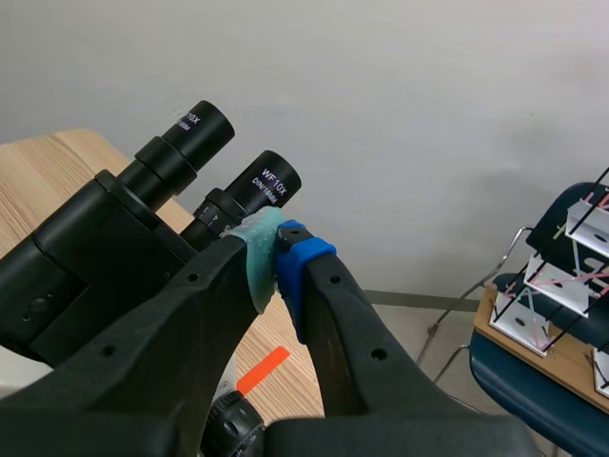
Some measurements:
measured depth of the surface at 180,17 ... 0.831 metres.
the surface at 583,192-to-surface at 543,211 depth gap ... 0.278 metres.
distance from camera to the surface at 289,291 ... 0.105 metres.
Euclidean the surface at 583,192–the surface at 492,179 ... 0.253 metres.
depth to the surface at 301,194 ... 1.191 metres.
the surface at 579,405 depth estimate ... 0.914 metres.
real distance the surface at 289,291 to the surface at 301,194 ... 1.093 metres.
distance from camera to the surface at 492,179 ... 1.158 metres.
